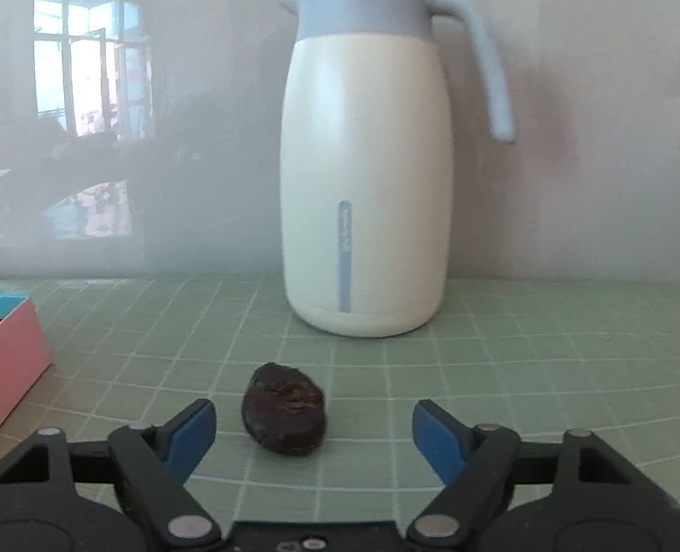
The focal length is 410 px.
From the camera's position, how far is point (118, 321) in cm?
32.6

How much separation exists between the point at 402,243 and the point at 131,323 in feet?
0.762

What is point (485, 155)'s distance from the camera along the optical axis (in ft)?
1.229

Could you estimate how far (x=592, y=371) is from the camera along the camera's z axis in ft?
0.857

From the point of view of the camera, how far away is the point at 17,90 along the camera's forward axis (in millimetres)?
363

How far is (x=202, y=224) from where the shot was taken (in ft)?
1.374

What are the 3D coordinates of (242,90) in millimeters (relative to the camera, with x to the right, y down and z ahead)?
(-90, -178, 366)

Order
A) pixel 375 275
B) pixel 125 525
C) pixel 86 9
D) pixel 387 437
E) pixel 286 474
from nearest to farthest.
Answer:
pixel 125 525 < pixel 286 474 < pixel 387 437 < pixel 375 275 < pixel 86 9

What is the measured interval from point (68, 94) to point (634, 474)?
0.533m

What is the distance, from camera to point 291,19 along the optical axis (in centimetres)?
33.8

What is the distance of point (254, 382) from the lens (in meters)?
0.213

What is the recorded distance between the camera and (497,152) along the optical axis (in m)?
0.373

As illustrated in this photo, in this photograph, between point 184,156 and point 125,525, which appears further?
point 184,156

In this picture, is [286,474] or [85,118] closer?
[286,474]

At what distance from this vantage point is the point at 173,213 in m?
0.416

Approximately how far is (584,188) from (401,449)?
33.4 cm

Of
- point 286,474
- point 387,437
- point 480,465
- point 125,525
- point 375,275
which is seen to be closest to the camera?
point 125,525

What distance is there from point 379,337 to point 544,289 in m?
0.190

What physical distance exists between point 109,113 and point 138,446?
0.420 meters

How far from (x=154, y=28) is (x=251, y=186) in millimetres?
201

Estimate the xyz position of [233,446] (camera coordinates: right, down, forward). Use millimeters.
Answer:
(-57, 92, 208)

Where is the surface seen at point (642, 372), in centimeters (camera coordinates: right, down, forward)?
(23.2, 6.7, 25.4)

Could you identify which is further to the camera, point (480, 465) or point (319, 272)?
point (319, 272)
